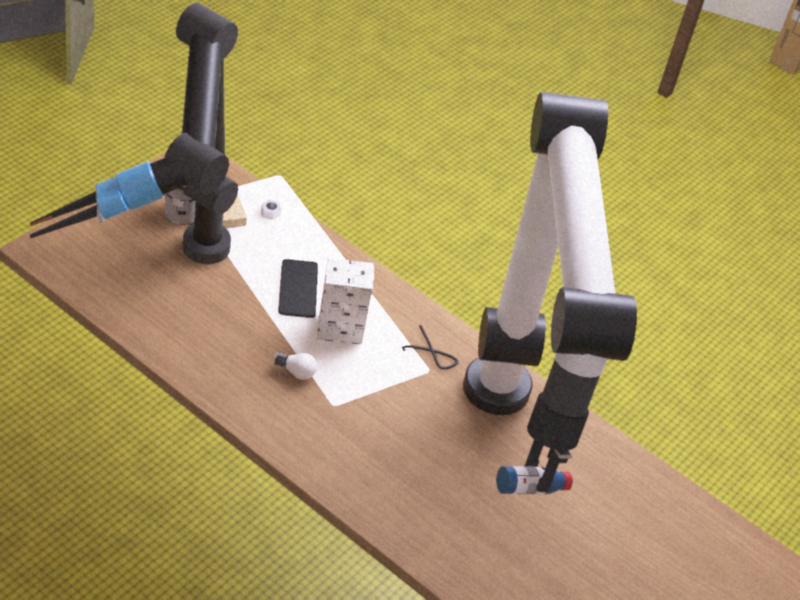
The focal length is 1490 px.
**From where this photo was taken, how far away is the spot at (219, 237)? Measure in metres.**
~2.97 m

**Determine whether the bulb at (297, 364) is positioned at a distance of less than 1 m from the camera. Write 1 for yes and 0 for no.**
0

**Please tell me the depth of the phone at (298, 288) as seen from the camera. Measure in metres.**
~2.96 m

